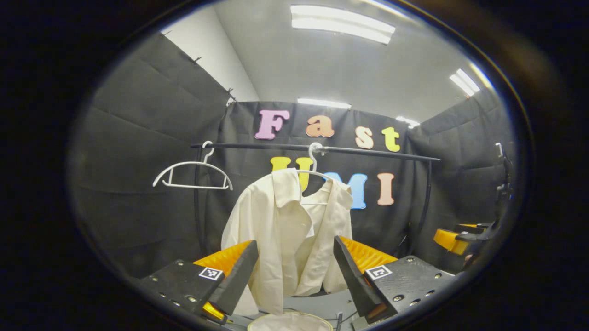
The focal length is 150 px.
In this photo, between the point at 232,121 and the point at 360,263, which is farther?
the point at 232,121

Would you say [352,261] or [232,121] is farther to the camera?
[232,121]

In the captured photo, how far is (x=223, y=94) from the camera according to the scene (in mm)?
1265

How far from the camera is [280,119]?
131.8 cm

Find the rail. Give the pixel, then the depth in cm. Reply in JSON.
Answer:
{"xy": [343, 150], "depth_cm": 43.7}

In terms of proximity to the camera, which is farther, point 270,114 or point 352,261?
point 270,114

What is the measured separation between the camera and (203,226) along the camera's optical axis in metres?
0.975

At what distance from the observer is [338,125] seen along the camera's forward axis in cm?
129.4

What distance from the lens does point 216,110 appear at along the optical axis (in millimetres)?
1202

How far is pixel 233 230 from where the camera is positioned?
0.288 metres

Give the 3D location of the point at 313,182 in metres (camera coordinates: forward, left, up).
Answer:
(1.140, -0.156, -0.125)

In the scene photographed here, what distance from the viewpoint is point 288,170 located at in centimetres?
37.3

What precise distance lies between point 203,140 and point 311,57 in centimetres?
208.6

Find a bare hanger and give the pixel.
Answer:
(193, 172)

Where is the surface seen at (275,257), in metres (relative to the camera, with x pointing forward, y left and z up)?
(0.318, 0.048, -0.264)

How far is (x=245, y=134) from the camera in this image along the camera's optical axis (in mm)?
1285

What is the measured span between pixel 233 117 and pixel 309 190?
3.612 feet

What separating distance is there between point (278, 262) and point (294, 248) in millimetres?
68

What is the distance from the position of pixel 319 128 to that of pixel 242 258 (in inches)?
52.37

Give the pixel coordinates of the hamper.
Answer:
(290, 322)
